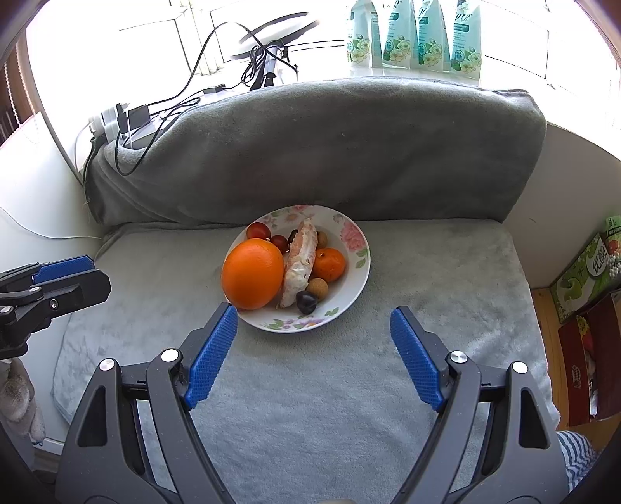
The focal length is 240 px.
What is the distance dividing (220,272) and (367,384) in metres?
0.239

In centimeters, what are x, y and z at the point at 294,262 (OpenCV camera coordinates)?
(-1.9, 1.8, 24.6)

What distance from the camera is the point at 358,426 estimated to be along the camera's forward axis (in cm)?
17.2

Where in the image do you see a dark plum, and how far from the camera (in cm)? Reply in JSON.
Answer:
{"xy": [306, 302], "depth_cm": 23.6}

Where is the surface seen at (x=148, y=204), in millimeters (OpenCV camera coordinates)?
(-292, -72, 351)

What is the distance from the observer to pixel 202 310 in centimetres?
28.3

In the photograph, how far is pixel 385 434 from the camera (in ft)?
0.529

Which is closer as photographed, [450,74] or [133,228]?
[450,74]

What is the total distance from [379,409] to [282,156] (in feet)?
0.953

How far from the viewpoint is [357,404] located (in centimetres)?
18.7

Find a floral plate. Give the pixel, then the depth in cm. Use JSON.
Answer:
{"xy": [349, 229], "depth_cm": 29.4}

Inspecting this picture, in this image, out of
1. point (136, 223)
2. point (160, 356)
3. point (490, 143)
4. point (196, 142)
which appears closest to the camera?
point (160, 356)

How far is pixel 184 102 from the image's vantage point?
13.66 inches

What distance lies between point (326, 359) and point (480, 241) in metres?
0.256

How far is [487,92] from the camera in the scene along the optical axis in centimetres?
17.3

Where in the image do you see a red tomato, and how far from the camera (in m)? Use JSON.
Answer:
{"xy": [259, 231], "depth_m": 0.297}

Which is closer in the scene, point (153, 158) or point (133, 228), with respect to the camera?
point (153, 158)

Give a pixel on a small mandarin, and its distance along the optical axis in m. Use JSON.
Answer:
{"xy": [330, 264], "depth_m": 0.257}

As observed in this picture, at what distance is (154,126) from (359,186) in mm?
335

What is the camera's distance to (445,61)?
0.263 m

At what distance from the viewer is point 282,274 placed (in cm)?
24.1
